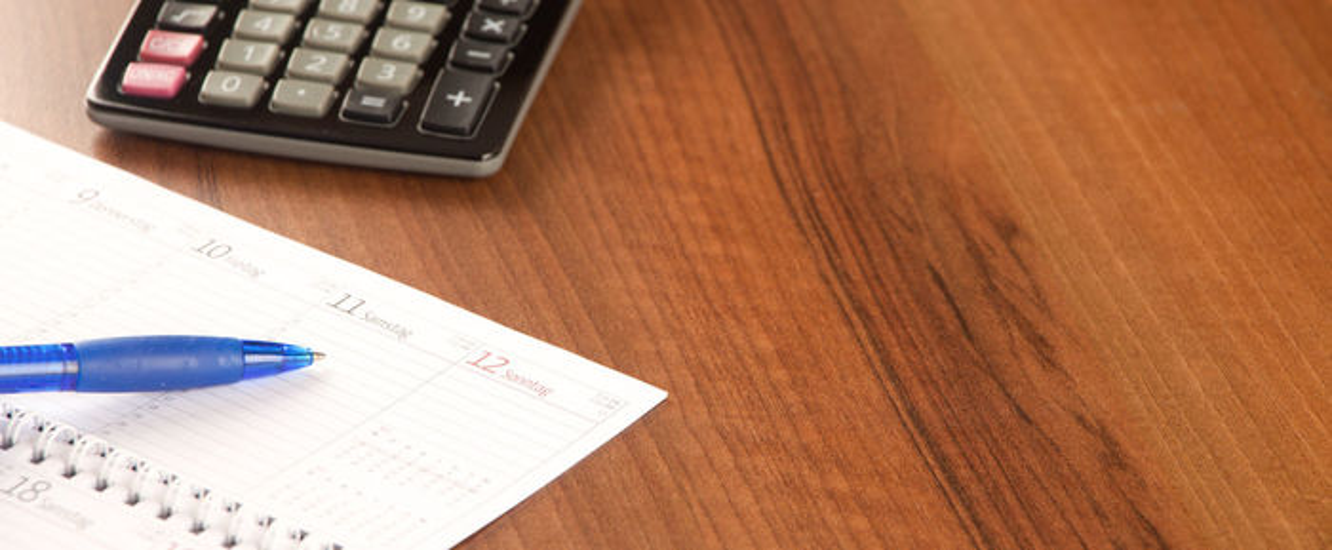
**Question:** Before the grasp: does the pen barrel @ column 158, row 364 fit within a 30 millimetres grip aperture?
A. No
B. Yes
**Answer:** B.

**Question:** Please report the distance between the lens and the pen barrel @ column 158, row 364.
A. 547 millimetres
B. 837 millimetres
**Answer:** A.

